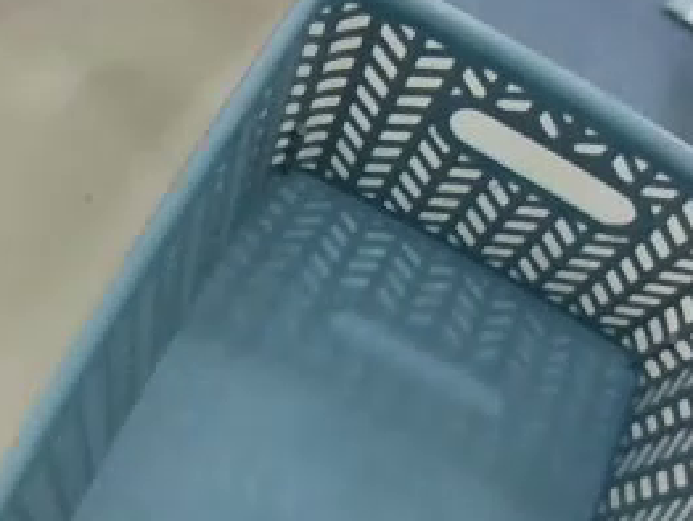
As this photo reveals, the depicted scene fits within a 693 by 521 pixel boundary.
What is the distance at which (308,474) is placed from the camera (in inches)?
15.13

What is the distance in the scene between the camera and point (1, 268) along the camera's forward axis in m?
0.392

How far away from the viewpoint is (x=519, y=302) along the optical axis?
1.448 ft

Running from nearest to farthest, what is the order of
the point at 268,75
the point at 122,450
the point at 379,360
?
the point at 268,75, the point at 122,450, the point at 379,360

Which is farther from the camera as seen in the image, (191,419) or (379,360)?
(379,360)

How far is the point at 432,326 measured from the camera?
1.396 ft

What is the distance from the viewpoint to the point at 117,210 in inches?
16.37

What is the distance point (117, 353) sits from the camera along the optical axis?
11.61 inches

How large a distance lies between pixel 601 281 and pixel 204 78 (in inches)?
8.20

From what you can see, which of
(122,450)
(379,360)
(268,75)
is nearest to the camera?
(268,75)

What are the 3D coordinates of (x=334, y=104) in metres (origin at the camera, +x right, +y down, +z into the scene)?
(-0.005, -0.065, 0.396)

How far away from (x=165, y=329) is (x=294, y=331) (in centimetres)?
6.6

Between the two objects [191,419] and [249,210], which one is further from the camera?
[249,210]

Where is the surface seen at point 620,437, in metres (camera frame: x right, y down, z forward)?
(0.127, 0.079, 0.426)

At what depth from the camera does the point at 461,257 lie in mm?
444

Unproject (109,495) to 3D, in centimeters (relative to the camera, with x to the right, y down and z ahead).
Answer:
(-9.3, 9.1, 36.0)

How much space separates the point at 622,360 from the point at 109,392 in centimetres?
24.7

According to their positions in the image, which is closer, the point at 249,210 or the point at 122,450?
the point at 122,450

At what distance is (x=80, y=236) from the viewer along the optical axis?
16.02 inches

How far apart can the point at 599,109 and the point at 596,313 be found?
0.120 meters

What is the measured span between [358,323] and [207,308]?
66 mm

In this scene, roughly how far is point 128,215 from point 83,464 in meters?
0.128

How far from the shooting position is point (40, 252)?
0.399m
